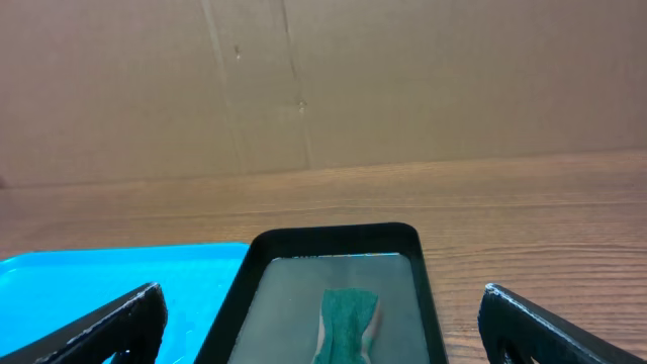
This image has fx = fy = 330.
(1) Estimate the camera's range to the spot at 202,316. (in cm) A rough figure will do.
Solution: 34 centimetres
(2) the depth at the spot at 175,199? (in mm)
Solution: 621 millimetres
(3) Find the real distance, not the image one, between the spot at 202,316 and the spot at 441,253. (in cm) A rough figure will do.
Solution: 27 centimetres
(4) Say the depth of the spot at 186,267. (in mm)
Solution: 421 millimetres
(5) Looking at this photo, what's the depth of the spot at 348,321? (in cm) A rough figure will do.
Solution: 27 centimetres
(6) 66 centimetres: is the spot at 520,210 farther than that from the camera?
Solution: no
